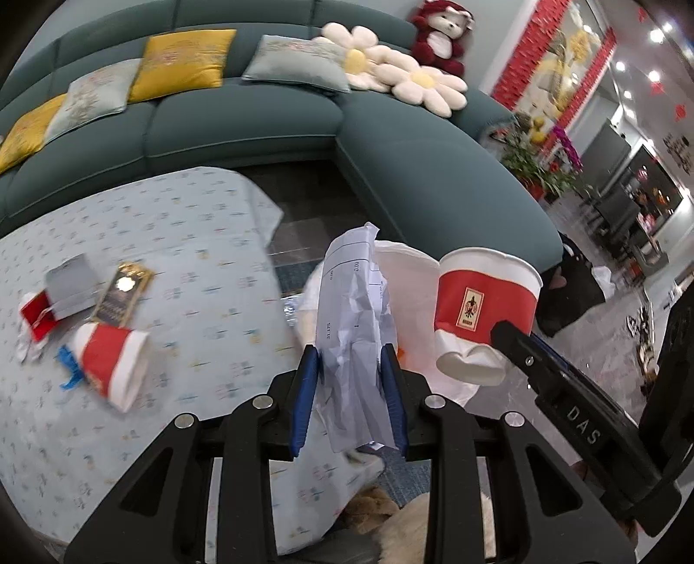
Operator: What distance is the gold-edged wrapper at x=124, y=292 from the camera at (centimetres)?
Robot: 24.0
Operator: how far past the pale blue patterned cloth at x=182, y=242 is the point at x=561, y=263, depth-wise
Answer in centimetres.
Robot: 65.0
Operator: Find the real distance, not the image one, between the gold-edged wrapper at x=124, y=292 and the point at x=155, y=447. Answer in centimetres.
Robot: 29.4
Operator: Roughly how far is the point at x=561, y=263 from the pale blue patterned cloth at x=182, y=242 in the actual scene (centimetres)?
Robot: 140.2
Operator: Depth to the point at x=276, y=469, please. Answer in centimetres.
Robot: 20.5
